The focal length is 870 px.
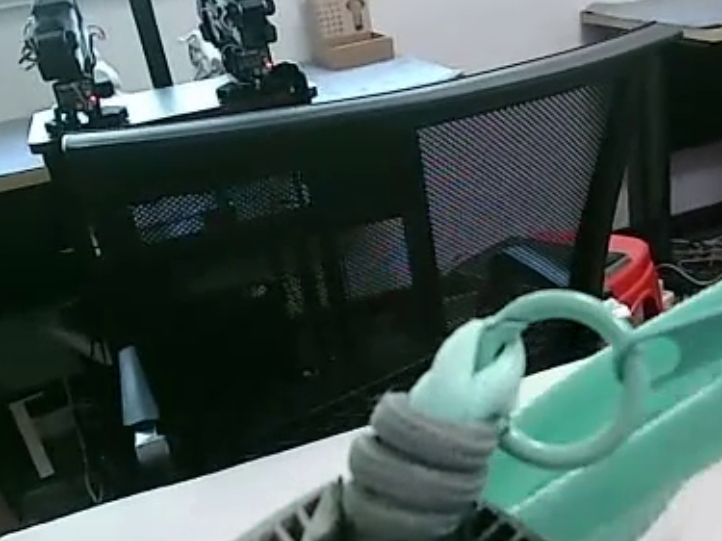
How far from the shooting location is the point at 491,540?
109mm

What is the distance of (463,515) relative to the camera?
116 millimetres

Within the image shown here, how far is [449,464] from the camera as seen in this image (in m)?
0.116

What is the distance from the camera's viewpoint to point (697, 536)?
383mm

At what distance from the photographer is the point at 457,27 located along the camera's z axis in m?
2.322

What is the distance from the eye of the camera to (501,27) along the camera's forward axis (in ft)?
7.745

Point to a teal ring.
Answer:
[568,389]

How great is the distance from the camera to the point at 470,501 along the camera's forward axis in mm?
117

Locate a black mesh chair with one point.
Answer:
(372, 197)
